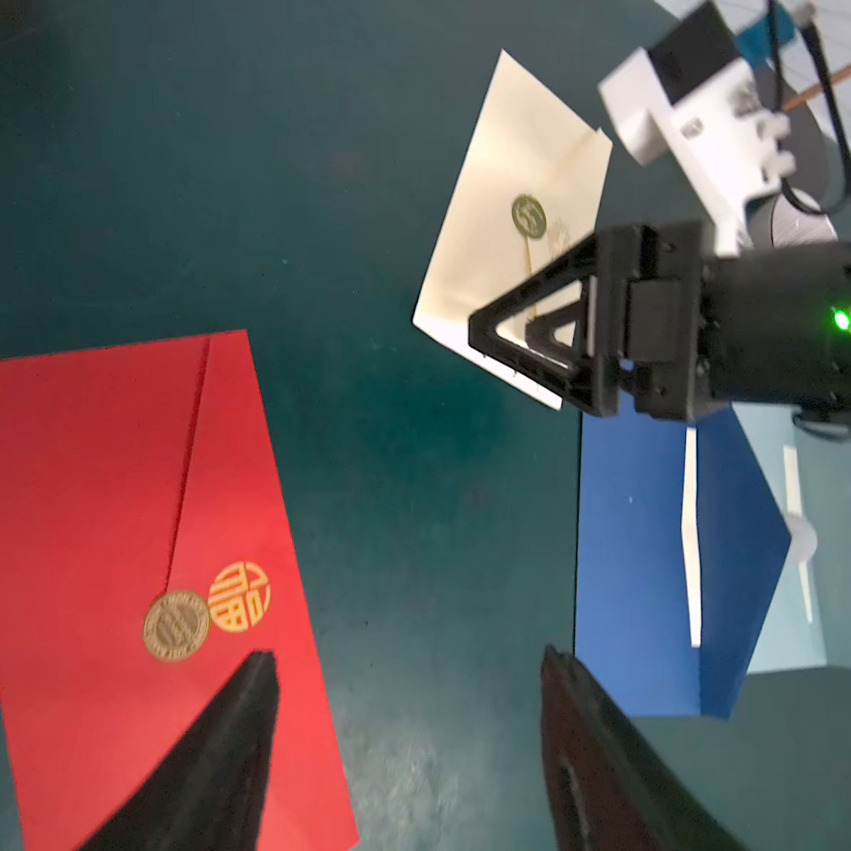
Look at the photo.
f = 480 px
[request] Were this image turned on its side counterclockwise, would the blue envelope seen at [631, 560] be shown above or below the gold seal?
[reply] above
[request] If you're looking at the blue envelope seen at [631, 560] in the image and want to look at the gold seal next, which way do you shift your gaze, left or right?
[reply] left
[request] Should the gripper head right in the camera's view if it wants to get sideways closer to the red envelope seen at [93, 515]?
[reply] no
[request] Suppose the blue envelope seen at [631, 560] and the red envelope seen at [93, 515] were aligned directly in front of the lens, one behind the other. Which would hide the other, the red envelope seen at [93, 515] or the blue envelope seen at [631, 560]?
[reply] the red envelope
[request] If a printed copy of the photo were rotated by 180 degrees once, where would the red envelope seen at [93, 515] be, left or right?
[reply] right
